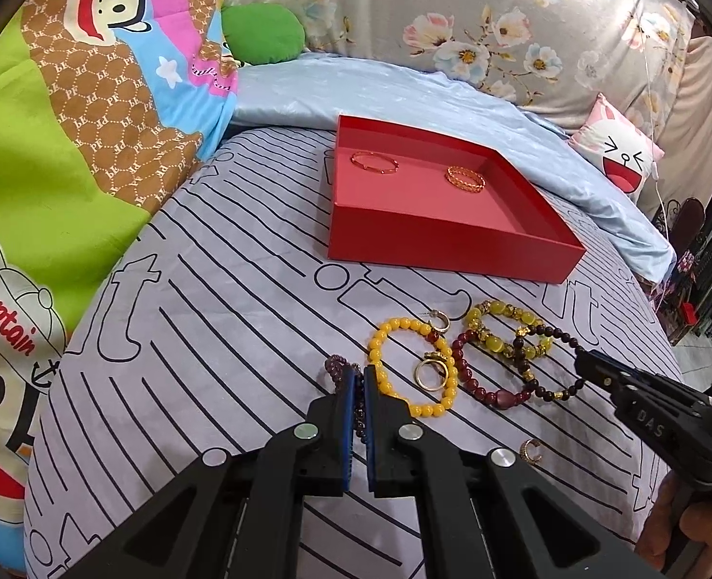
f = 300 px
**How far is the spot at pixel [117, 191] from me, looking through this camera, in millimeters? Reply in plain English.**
228 mm, roughly.

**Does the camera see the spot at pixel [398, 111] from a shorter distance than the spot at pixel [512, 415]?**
nope

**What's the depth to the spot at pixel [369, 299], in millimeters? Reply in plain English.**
I'd say 209 mm.

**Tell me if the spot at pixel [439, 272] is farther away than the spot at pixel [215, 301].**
yep

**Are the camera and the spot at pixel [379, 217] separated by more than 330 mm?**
nope

